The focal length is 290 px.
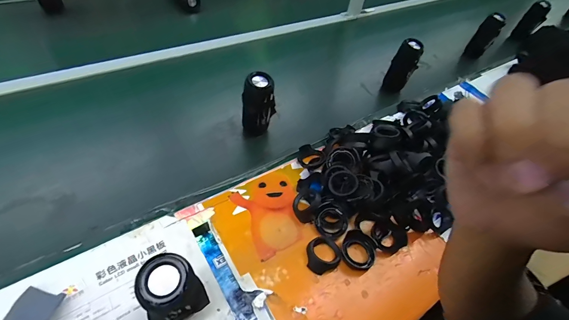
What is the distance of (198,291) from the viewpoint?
0.41 meters

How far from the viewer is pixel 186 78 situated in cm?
94.5

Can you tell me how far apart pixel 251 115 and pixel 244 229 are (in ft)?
0.85

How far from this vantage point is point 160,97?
37.34 inches

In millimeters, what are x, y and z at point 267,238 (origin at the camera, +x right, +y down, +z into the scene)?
(-32, 143, 539)

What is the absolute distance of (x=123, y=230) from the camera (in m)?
0.52

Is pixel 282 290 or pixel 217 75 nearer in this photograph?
pixel 282 290

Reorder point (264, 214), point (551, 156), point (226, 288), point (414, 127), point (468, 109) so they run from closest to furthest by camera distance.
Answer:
point (551, 156) → point (468, 109) → point (226, 288) → point (264, 214) → point (414, 127)

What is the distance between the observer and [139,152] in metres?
0.96

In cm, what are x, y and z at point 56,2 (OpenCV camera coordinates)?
(-78.9, -54.3, 101.5)

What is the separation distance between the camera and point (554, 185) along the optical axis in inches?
5.00

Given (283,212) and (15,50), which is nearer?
(283,212)

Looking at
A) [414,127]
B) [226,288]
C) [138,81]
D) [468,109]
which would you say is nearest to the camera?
[468,109]

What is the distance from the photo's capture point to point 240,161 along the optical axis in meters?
0.75

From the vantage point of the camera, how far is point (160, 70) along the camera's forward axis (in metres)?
0.92

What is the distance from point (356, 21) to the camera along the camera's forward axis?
1.20 m

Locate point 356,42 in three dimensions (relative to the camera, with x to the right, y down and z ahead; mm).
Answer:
(263, -431, 1080)

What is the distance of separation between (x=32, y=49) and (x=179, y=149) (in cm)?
53.4

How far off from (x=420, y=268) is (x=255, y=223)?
0.31m

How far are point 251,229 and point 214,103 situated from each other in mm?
566

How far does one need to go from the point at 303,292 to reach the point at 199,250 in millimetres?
191

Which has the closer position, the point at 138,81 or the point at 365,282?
the point at 365,282

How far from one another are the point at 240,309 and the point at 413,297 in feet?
0.95
